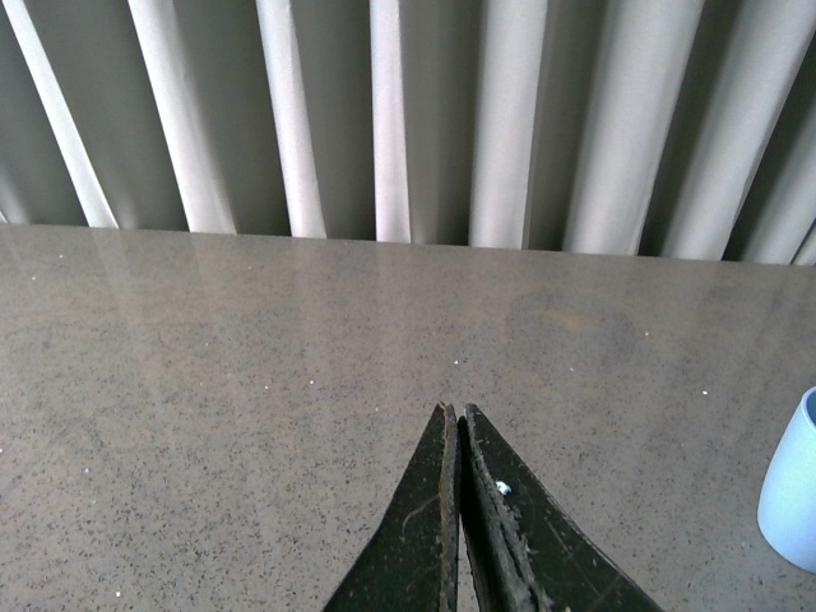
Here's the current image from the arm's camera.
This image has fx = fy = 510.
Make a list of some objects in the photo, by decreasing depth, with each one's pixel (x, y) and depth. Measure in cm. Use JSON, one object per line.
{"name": "white curtain", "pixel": [664, 128], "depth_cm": 57.5}
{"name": "light blue cup", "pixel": [787, 506], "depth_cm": 31.0}

